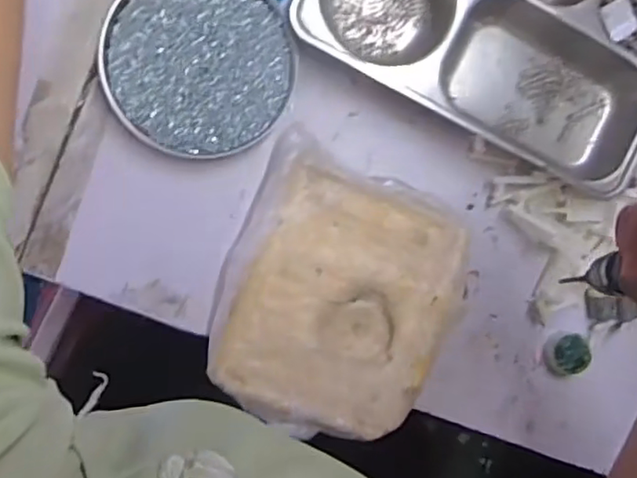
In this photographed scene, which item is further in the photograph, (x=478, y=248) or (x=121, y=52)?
(x=478, y=248)

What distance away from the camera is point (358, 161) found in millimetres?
482

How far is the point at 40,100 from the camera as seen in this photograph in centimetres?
44.5

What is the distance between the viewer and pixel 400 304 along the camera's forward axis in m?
0.46

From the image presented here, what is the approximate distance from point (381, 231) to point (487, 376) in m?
0.15

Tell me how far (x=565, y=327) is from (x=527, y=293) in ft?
0.14

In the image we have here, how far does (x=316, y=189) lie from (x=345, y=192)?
2.2 cm

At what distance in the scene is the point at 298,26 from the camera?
43.6 centimetres

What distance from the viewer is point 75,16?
440 mm

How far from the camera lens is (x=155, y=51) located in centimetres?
44.3

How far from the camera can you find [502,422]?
49.6 cm

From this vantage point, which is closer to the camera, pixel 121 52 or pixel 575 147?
pixel 121 52

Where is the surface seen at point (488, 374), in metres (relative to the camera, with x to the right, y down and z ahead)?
(0.138, 0.110, 0.496)

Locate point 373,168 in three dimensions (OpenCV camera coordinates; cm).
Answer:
(4.4, -5.6, 48.5)

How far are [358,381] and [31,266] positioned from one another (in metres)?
0.26

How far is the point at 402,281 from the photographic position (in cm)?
45.8

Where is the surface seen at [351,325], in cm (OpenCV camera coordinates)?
(2.5, 6.6, 47.0)

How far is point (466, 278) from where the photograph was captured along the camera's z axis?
488 mm

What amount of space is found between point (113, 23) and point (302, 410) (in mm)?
308

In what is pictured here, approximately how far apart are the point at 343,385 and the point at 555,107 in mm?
276
